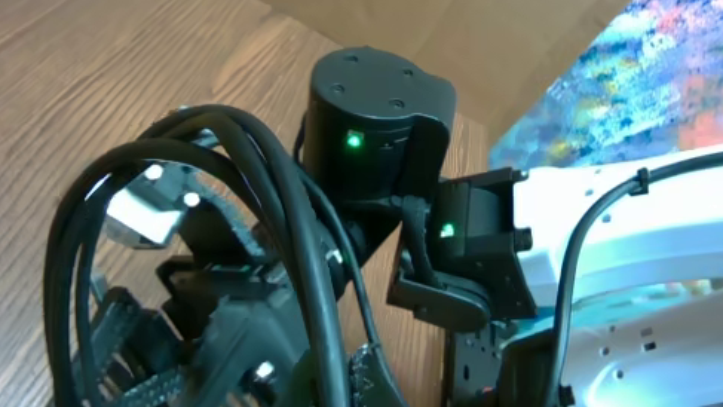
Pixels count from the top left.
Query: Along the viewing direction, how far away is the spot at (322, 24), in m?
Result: 0.78 meters
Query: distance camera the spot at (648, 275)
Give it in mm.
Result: 245 millimeters
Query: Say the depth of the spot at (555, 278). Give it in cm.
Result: 25 centimeters
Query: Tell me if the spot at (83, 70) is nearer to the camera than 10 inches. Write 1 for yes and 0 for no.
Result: 0
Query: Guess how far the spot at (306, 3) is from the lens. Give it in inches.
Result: 30 inches
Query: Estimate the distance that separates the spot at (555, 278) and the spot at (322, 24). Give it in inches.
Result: 26 inches
